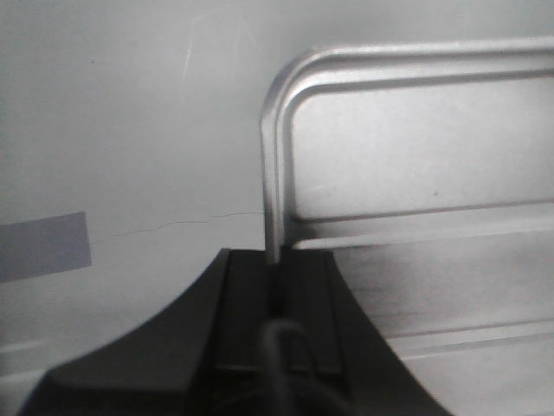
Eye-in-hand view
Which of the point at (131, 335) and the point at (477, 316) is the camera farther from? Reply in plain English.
The point at (477, 316).
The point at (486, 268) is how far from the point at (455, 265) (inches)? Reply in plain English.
roughly 0.4 inches
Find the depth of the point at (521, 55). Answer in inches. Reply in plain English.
That's 4.7 inches.
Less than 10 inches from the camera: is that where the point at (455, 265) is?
Yep
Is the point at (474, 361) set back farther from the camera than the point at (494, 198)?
Yep
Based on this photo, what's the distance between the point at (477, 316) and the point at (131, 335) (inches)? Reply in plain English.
Around 4.8 inches.
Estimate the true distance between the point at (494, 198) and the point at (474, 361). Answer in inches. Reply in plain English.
Around 2.5 inches, point to point.
